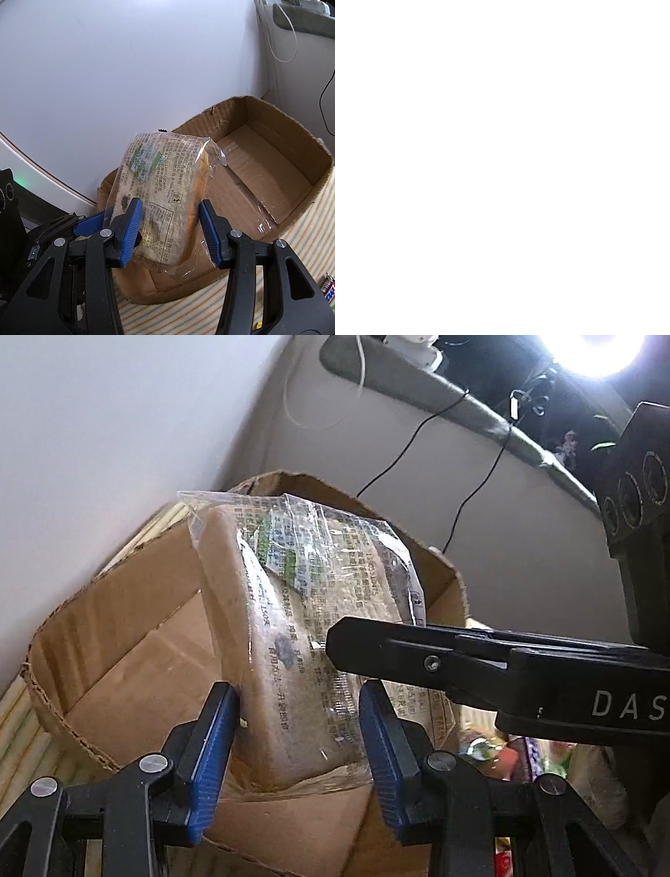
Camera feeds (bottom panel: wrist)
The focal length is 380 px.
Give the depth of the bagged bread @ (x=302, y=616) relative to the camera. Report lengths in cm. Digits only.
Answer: 11.8
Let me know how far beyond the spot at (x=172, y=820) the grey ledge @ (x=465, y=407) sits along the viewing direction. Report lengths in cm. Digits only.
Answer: 45.9
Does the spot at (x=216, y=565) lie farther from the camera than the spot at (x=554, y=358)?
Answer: no
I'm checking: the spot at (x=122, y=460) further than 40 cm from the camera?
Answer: no
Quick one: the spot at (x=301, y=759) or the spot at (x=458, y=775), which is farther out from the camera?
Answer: spot at (x=301, y=759)
